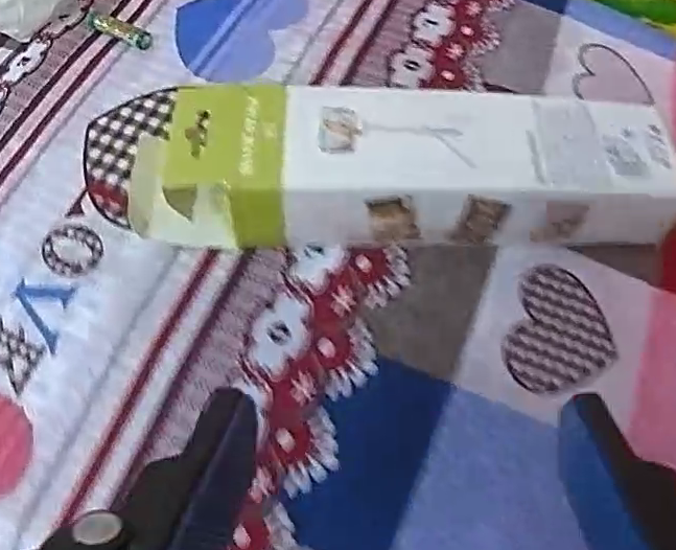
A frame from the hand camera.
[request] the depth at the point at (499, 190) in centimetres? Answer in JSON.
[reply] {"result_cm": 24.1}
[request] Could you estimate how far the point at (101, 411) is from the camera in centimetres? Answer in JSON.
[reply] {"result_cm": 23.5}
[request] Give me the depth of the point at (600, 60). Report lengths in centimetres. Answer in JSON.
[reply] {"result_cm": 33.3}
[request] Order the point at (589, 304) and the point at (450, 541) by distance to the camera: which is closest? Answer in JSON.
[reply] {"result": "point at (450, 541)"}
